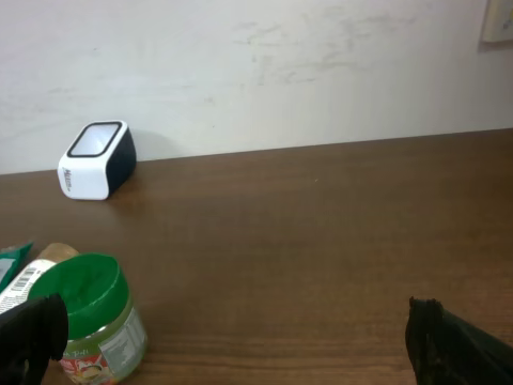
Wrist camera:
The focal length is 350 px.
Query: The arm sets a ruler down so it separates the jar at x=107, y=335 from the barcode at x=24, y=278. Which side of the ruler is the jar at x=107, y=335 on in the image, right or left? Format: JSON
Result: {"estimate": "right"}
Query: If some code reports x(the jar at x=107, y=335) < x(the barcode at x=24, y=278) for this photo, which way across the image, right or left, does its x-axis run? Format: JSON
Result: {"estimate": "left"}
